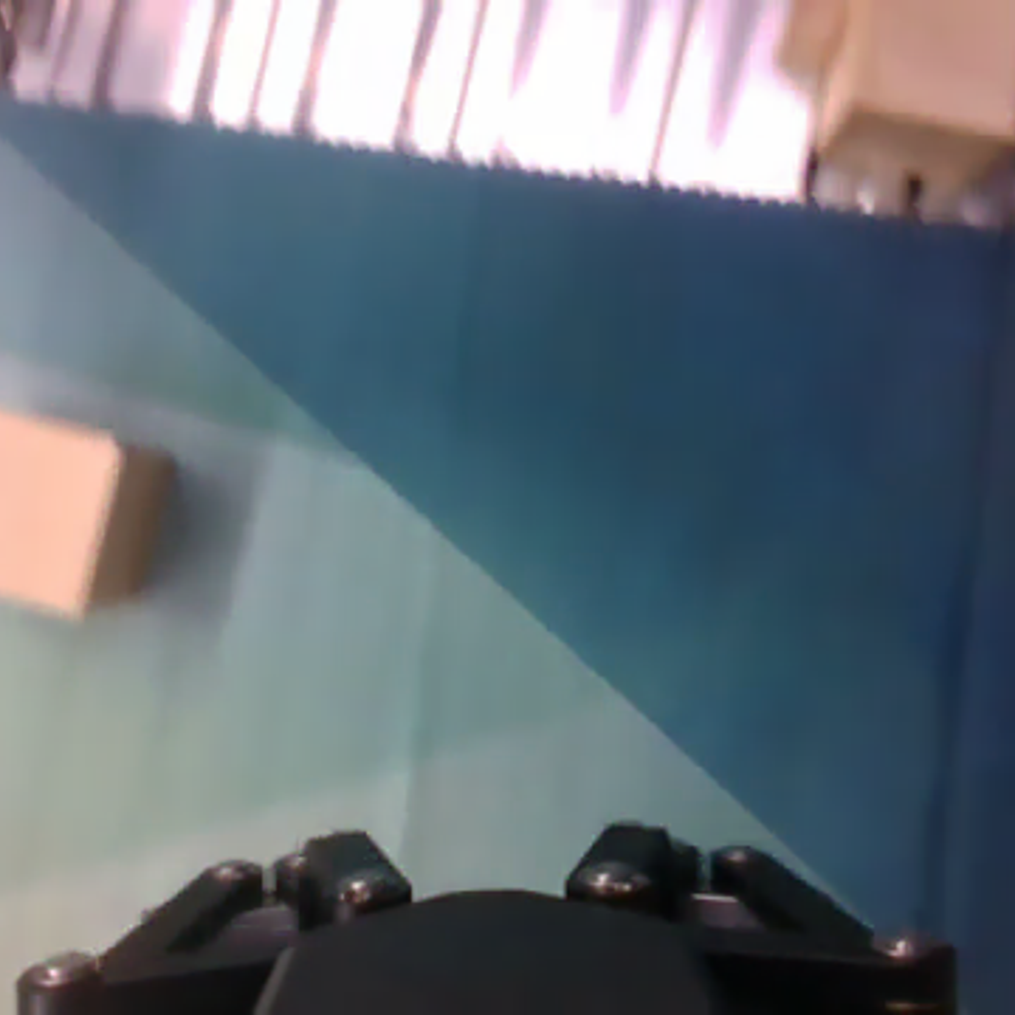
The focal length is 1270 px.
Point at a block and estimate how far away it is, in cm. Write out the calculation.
Location: (46, 491)
Opposite edges: (22, 602), (66, 425)
Span in pixels = sqrt((66 - 22)^2 + (602 - 425)^2) = 182 px
Actual span: about 6.3 cm
Depth = focal length * actual span / span in pixels = 1270 * 6.3 / 182 = 44.0 cm
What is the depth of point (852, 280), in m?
0.499
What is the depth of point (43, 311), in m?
0.504
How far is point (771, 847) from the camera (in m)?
0.495
